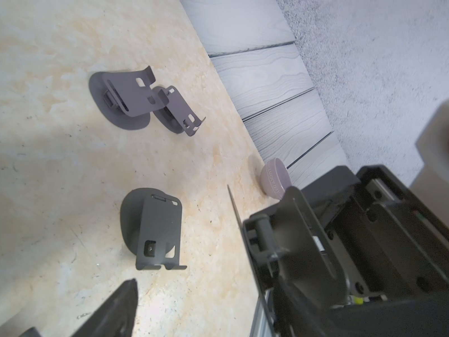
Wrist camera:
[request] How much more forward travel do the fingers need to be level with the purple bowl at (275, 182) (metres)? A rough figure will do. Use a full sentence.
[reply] Projected onto the approach axis, the distance from the fingertips to the purple bowl at (275, 182) comes to 0.36 metres.
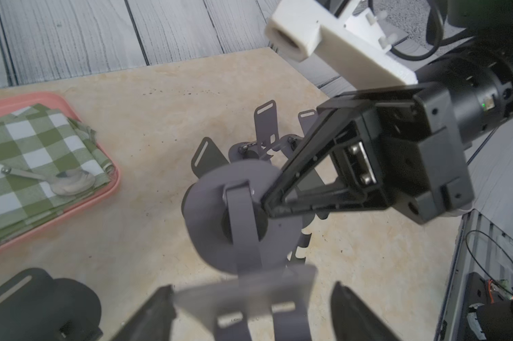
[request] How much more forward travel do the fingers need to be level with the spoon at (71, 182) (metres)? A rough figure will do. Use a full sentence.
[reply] Projected onto the approach axis, the distance from the fingertips to the spoon at (71, 182) comes to 0.19 metres.
